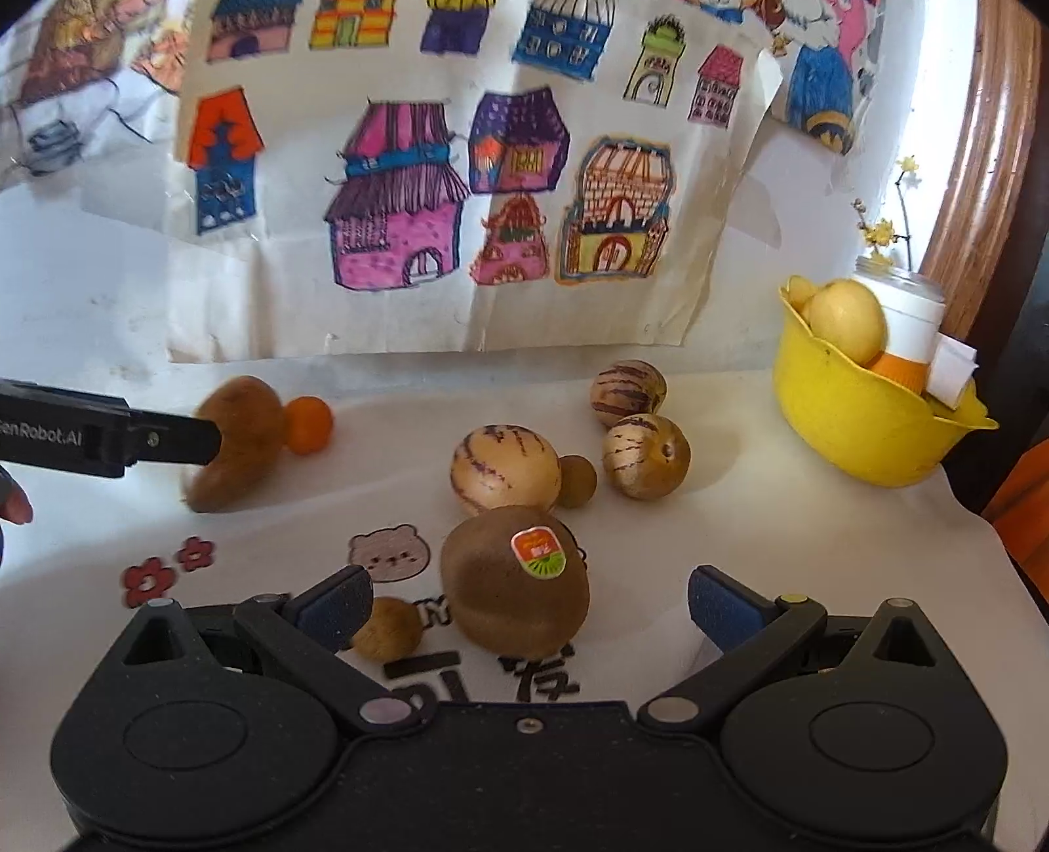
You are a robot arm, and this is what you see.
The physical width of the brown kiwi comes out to 5.4cm.
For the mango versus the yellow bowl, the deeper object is the yellow bowl.
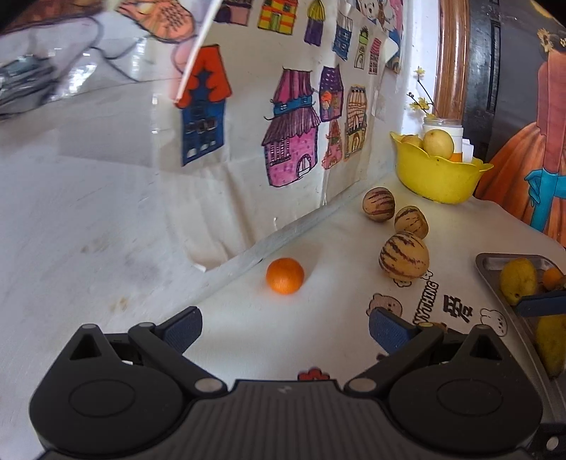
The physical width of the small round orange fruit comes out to 3.3cm.
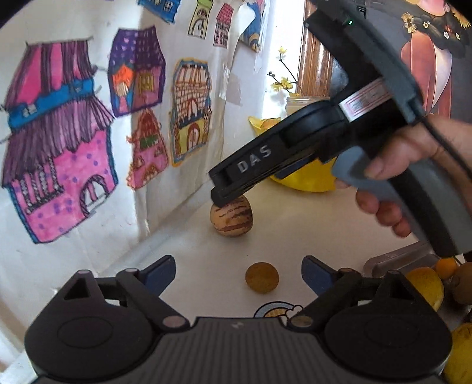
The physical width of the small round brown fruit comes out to 2.9cm.
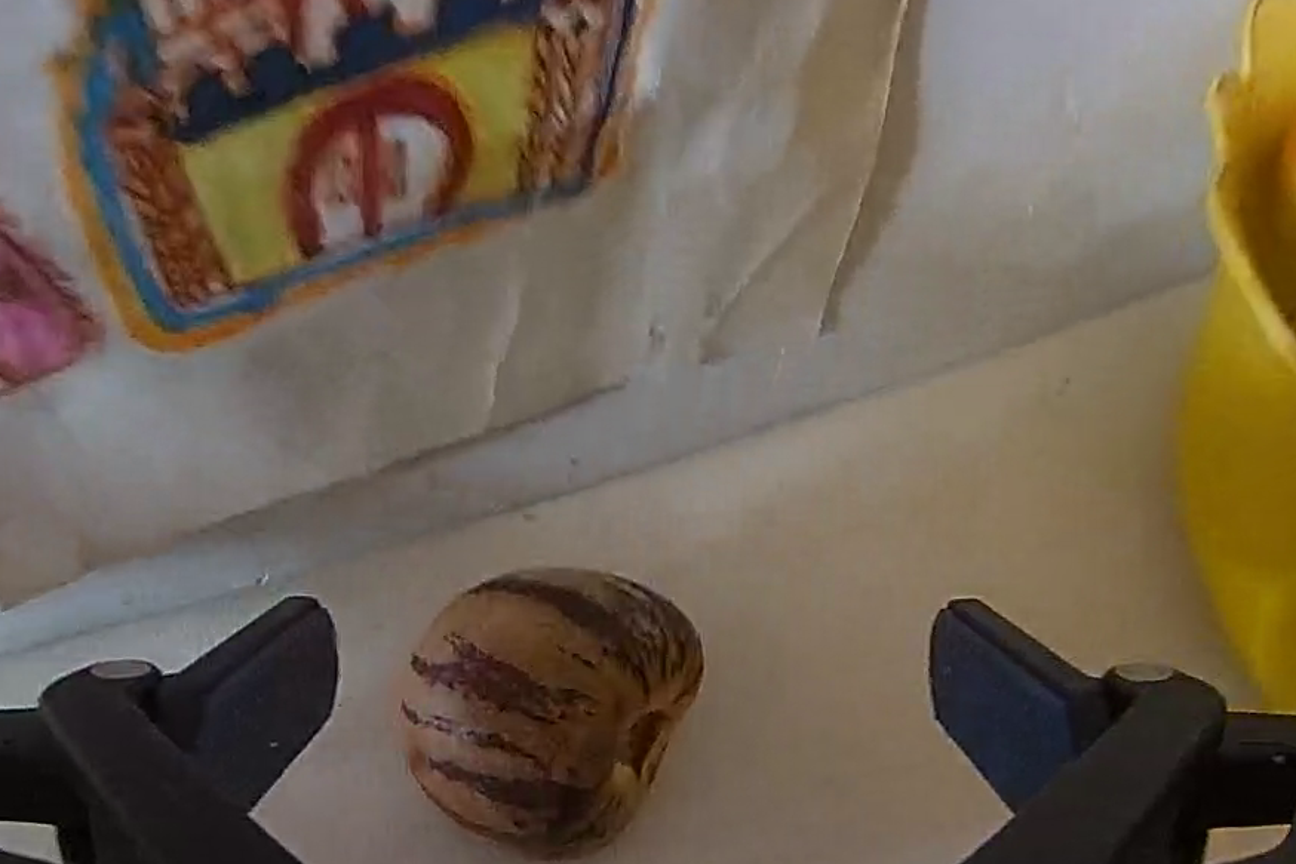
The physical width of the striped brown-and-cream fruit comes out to 4.5cm.
